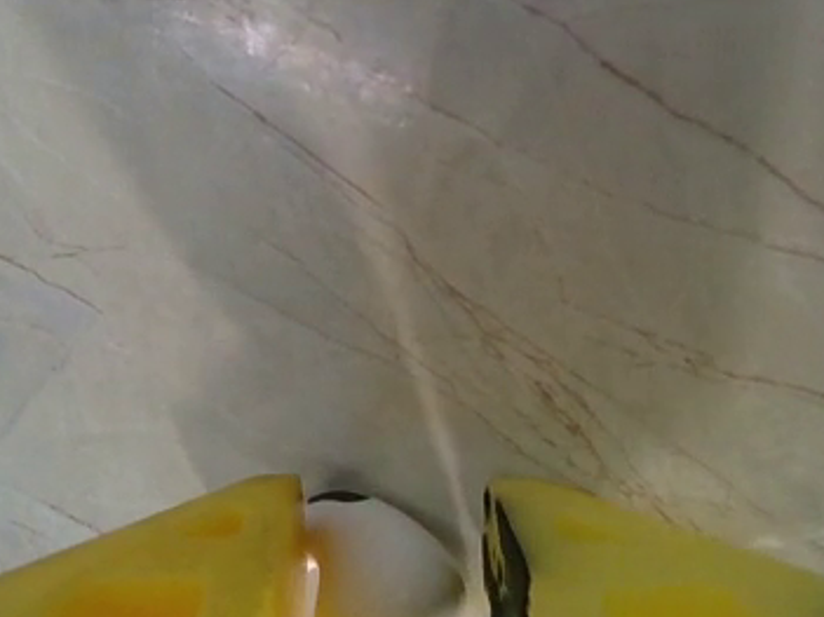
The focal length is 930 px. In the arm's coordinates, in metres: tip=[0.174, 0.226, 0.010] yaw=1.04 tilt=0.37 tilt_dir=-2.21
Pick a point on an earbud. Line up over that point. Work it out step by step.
Earbud: at (383, 597)
Going straight down, the gripper lands at: (402, 516)
Gap right in the picture ≈ -0.001 m
Gap up in the picture ≈ -0.006 m
Picture right, in the arm's axes = (cos(yaw), sin(yaw)) = (cos(1.04), sin(1.04)) = (0.506, 0.862)
Picture up, in the arm's axes = (-sin(yaw), cos(yaw)) = (-0.862, 0.506)
Move = gap right × picture right + gap up × picture up = -0.001 × (0.506, 0.862) + (-0.006) × (-0.862, 0.506) = (0.005, -0.004) m
Goal = tip + move = (0.174, 0.226) + (0.005, -0.004) = (0.179, 0.222) m
Distance to move = √(0.005² + (-0.004)²) = 0.006 m
Lined up before the move (within 0.02 m)? 0.006 < 0.02, so yes
